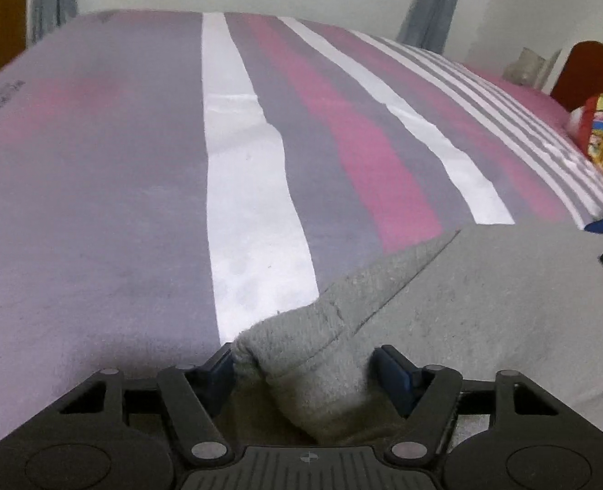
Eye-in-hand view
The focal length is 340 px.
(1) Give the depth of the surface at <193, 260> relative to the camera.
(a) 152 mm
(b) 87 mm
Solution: (a)
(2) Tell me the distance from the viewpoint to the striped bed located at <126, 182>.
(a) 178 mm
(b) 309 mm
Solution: (a)
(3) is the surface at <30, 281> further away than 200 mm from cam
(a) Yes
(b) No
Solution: (b)
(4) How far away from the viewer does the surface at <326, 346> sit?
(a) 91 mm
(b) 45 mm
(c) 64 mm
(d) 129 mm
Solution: (d)
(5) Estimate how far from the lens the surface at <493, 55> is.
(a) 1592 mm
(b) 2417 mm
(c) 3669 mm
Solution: (a)
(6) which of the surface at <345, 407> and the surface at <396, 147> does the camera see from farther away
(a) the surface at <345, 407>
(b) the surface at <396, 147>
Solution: (b)
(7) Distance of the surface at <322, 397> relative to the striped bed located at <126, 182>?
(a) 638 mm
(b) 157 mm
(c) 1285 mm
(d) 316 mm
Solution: (b)
